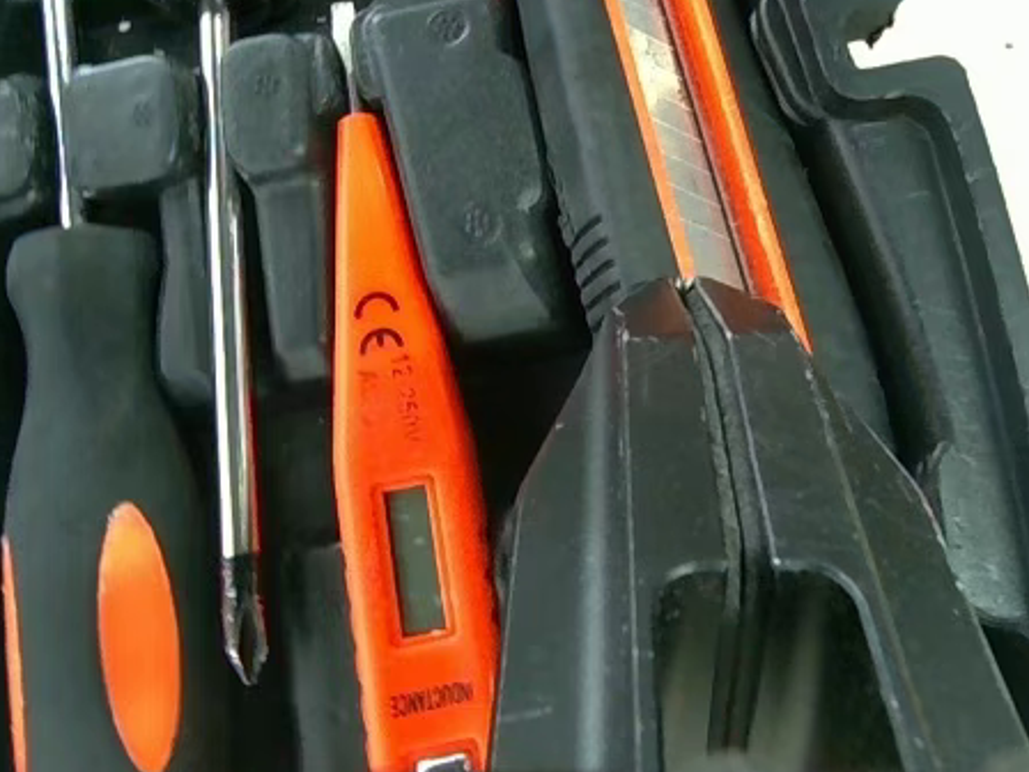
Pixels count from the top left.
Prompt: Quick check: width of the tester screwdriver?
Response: Approx. 1.6cm.

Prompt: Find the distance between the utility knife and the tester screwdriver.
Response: Approx. 5.8cm.

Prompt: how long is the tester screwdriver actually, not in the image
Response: Approx. 8.2cm.

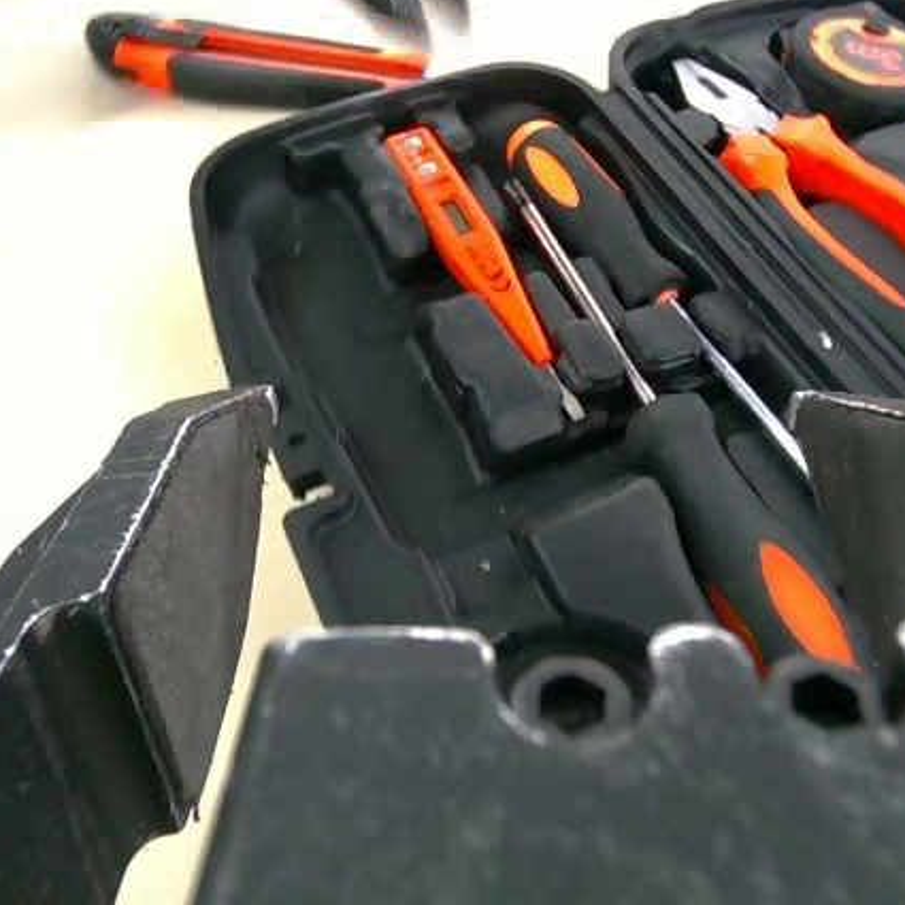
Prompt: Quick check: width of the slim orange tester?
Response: Approx. 1.9cm.

